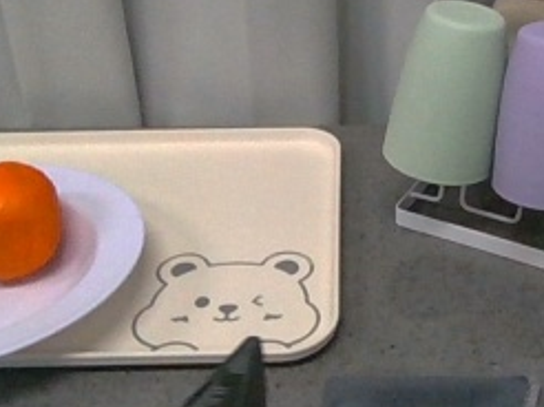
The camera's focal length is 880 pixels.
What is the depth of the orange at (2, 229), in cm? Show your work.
Actual size ≈ 7.7 cm
Opposite edges: (2, 162), (2, 282)
Apparent size = 282 − 162 = 120 px
Depth = focal length × actual size ÷ apparent size = 880 × 7.7 ÷ 120 = 56.5 cm
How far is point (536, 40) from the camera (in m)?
0.55
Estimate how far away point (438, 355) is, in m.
0.54
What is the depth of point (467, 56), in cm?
56.2
